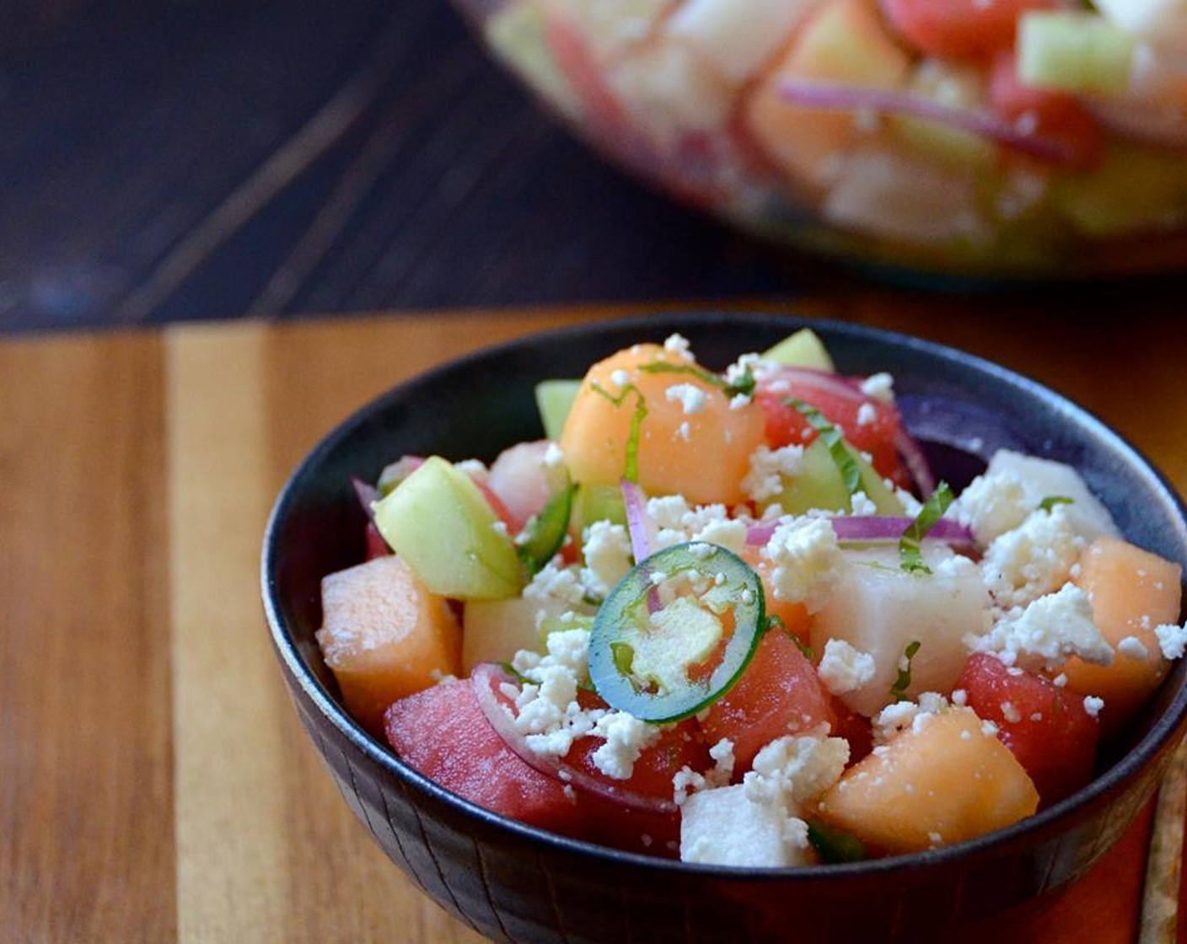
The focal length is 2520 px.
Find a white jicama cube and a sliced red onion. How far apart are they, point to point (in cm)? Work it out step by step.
White jicama cube: at (905, 620), depth: about 33.4 cm
Sliced red onion: at (926, 112), depth: about 46.7 cm
Difference in the image plane: about 8.9 cm
Depth difference = 46.7 - 33.4 = 13.3 cm
Distance = sqrt(difference in the image plane^2 + depth difference^2) = sqrt(8.9^2 + 13.3^2) = 16.0 cm
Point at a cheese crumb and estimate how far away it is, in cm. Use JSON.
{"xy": [1047, 633], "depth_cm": 33.1}
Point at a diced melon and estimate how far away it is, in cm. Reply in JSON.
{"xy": [931, 786], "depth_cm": 31.5}
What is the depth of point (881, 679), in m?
0.33
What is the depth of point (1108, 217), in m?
0.48
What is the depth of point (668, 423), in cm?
36.0
